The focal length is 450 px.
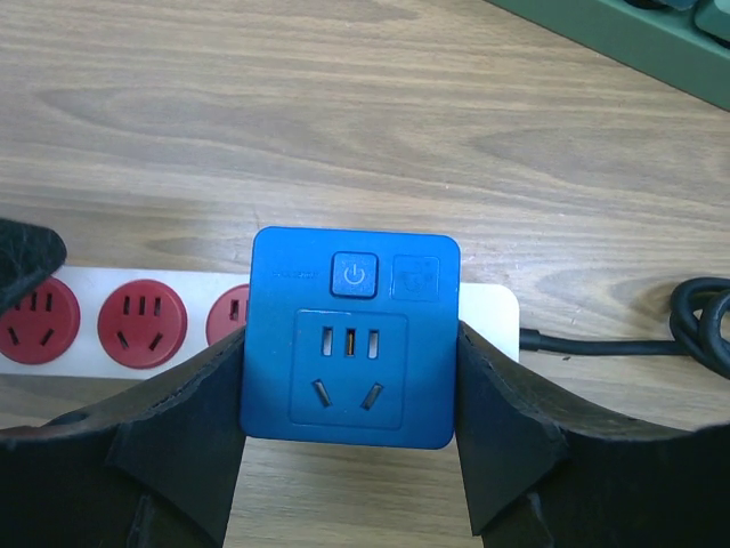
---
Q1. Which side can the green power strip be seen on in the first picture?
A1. Right

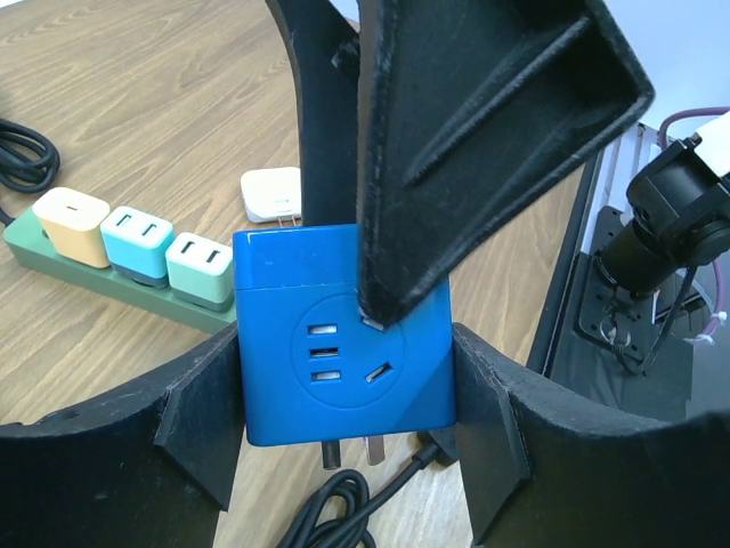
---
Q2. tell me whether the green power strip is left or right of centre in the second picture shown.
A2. Left

